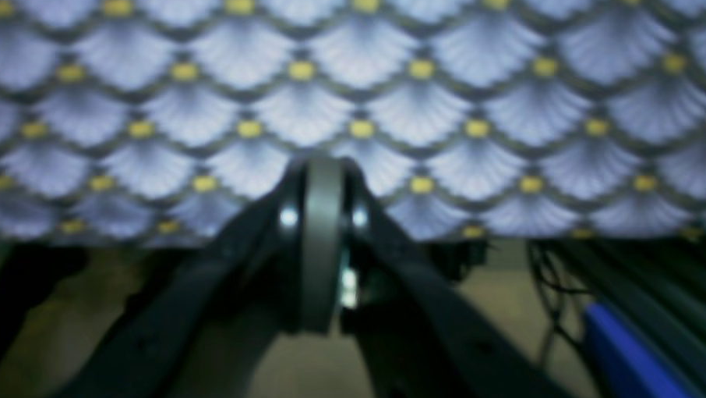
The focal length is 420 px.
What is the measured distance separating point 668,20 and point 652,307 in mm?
254

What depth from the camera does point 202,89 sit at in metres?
0.140

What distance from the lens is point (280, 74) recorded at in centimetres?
14.0

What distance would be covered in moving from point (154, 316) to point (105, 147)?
105 mm

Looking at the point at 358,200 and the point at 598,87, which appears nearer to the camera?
the point at 358,200

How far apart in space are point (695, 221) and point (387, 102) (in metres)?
0.124

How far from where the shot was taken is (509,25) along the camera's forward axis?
138mm

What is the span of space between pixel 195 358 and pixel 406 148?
107 mm

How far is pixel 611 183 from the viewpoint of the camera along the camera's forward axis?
0.522 ft

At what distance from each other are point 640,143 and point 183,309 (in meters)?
0.158

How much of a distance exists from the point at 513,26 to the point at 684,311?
27.6 centimetres

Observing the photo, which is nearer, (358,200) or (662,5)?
(358,200)

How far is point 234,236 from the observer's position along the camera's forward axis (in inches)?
3.56

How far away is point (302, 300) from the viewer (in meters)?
0.101

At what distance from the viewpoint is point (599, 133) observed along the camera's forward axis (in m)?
0.153

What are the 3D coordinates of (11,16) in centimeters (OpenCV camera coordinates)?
(-11.0, -5.9, 12.7)

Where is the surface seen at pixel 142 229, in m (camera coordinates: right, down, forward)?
(-0.083, 0.012, 0.159)

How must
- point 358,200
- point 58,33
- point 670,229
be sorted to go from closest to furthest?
point 358,200, point 58,33, point 670,229

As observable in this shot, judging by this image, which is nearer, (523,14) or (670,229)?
(523,14)

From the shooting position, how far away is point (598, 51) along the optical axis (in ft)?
0.467

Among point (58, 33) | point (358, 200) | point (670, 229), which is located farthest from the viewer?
point (670, 229)

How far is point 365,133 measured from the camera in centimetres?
14.9

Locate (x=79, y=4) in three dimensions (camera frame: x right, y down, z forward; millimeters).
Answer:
(-87, -62, 127)
